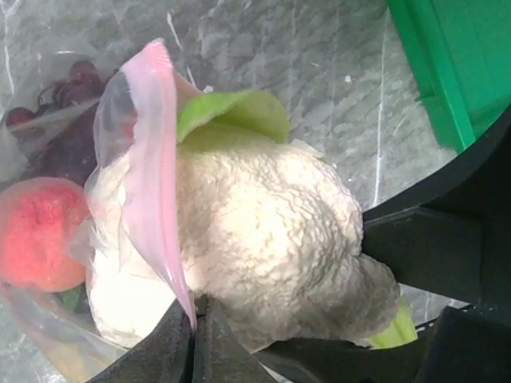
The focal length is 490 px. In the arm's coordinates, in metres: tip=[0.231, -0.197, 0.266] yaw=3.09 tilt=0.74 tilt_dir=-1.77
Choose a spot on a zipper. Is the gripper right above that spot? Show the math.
Zipper: pixel (152, 165)
Going straight down, the gripper lands at: (172, 217)
Offset right in the image ≈ -0.014 m
Offset up in the image ≈ 0.041 m
Image right, in the arm's axes = (cos(yaw), sin(yaw)) = (cos(3.09), sin(3.09)) = (-0.999, 0.052)
Image up, in the arm's axes = (-sin(yaw), cos(yaw)) = (-0.052, -0.999)
Move = offset right × image right + offset up × image up = -0.014 × (-0.999, 0.052) + 0.041 × (-0.052, -0.999) = (0.012, -0.042) m
New position = tip + move = (0.231, -0.197) + (0.012, -0.042) = (0.243, -0.239) m
Distance to move = √(0.012² + (-0.042)²) = 0.044 m
Lined up (within 0.02 m)? 0.044 ≥ 0.02, so no
